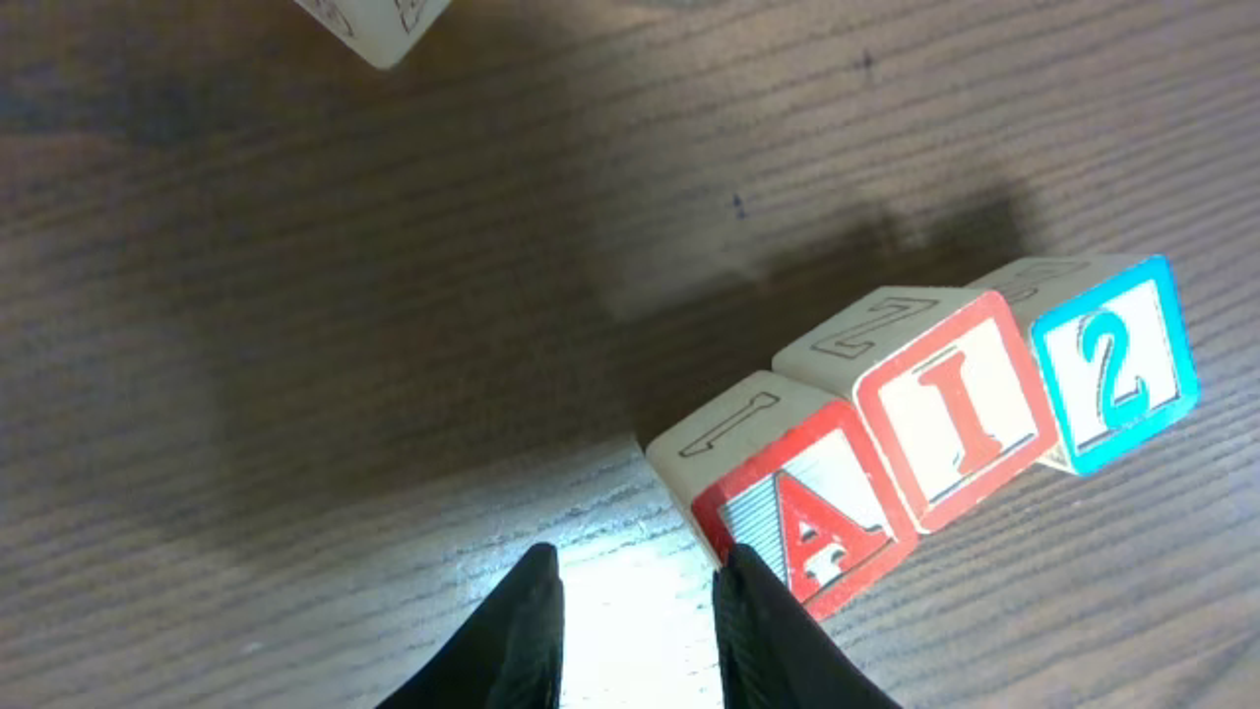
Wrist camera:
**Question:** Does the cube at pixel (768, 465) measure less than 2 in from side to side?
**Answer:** Yes.

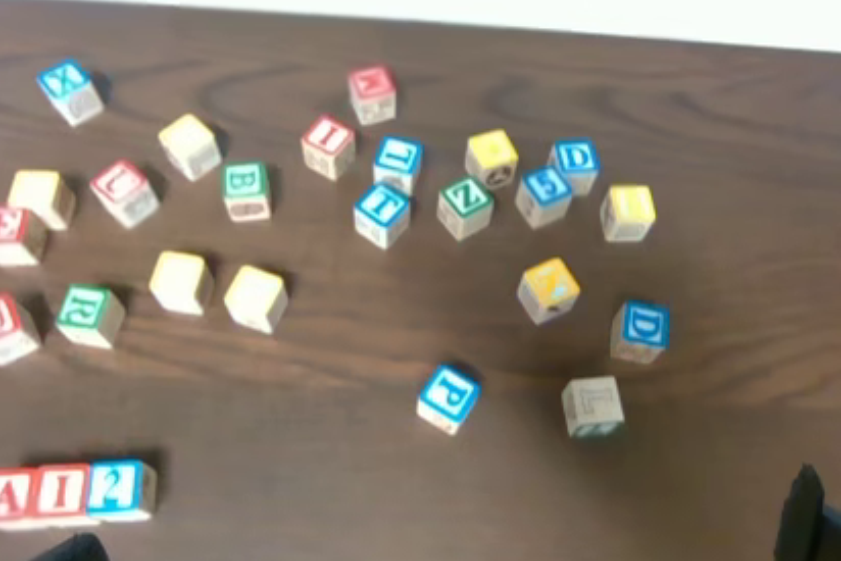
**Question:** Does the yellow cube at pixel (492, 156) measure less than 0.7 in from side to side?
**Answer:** No.

